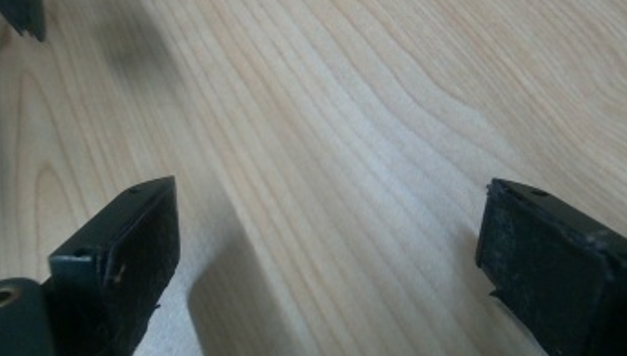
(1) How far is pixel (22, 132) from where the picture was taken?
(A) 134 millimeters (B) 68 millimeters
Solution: (A) 134 millimeters
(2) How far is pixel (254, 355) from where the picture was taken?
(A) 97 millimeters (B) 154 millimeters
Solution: (A) 97 millimeters
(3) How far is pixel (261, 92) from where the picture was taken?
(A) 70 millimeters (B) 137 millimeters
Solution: (B) 137 millimeters
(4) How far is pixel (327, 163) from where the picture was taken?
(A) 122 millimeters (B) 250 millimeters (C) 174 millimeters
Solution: (A) 122 millimeters
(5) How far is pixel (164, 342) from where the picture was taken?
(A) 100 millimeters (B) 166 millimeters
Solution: (A) 100 millimeters
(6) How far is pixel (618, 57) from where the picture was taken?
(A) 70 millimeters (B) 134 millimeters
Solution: (B) 134 millimeters
